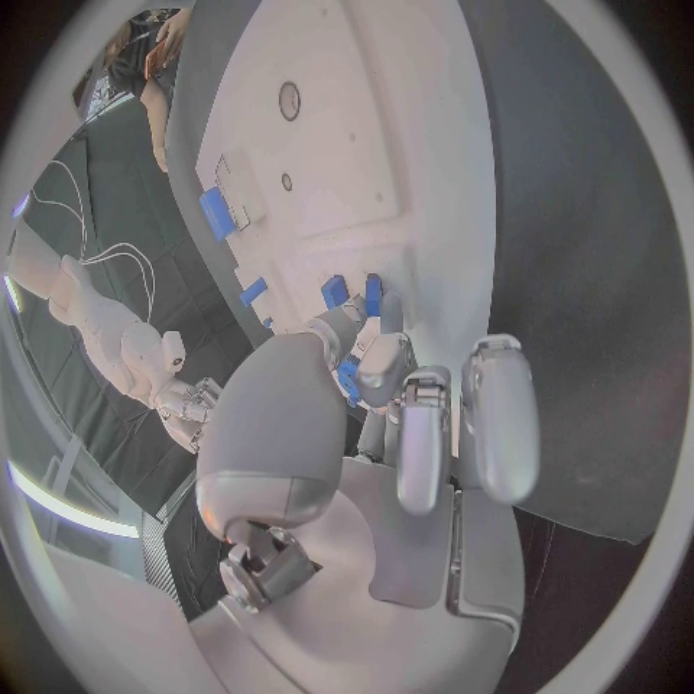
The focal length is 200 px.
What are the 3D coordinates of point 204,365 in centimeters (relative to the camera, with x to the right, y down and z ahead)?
(-89.3, 7.8, 100.9)

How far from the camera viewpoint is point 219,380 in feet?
3.639

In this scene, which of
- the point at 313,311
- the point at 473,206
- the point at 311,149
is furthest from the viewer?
the point at 313,311

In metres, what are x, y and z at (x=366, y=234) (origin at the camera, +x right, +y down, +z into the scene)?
(0.011, -0.062, 0.125)

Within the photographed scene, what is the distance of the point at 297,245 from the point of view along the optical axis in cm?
17.6

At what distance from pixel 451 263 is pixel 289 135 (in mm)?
129

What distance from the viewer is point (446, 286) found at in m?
0.110

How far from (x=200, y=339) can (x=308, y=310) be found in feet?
3.577

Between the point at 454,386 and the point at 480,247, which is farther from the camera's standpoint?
the point at 454,386

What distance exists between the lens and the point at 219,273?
0.491 metres

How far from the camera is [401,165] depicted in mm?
83

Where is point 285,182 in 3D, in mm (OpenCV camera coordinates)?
(-52, -107, 131)

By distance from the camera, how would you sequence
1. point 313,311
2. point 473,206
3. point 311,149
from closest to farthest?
1. point 473,206
2. point 311,149
3. point 313,311

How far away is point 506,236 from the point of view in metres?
0.075

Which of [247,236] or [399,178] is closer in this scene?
[399,178]

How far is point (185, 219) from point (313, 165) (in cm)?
60.8

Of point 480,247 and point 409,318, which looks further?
point 409,318

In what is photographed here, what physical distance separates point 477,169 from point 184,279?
3.951 ft

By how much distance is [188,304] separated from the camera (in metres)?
0.844

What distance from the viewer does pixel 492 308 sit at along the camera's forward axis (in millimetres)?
100

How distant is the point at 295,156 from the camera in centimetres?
11.1

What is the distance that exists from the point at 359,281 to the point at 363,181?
0.061 m

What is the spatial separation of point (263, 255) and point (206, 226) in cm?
27.8
